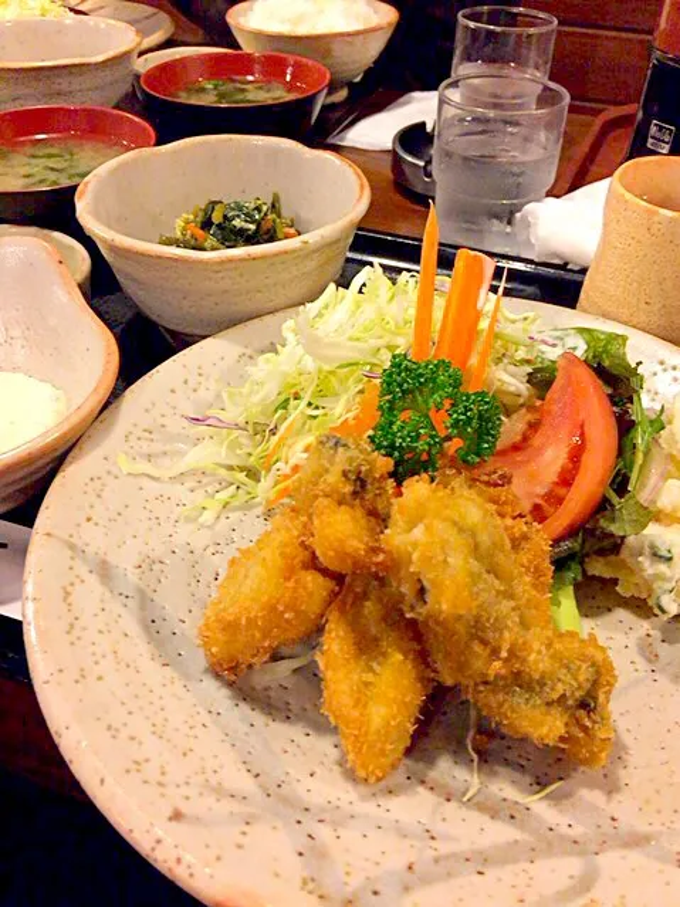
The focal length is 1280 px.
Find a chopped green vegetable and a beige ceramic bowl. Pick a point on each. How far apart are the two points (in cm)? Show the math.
Chopped green vegetable: pixel (232, 224), depth ≈ 52.6 cm
Beige ceramic bowl: pixel (229, 271), depth ≈ 47.4 cm
Gap across the image ≈ 2.7 cm
Depth gap = 52.6 − 47.4 = 5.2 cm
Distance = √(gap across the image² + depth gap²) = √(2.7² + 5.2²) = 5.9 cm
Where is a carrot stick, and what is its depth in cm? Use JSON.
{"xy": [426, 288], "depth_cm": 45.8}
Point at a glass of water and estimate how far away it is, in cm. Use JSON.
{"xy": [494, 155], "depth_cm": 60.6}
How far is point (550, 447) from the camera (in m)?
0.447
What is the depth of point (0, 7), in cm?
74.7
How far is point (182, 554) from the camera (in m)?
0.429
